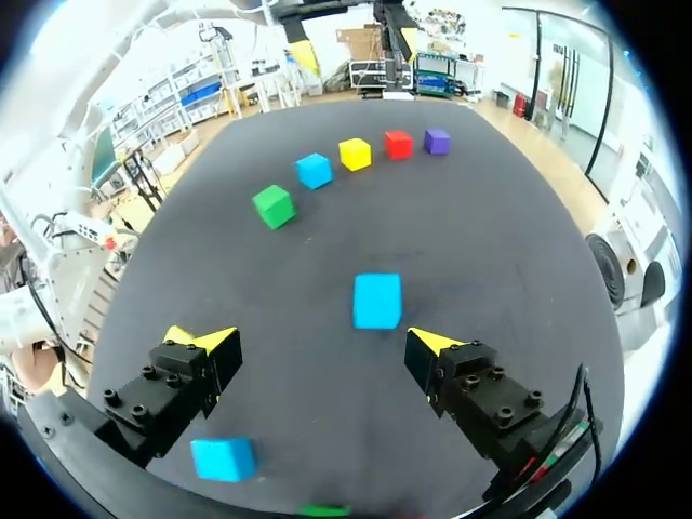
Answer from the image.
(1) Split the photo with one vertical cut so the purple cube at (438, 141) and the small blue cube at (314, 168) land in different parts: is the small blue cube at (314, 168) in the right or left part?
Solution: Left.
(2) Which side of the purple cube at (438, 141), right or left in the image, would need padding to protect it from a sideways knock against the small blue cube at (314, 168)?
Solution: Left.
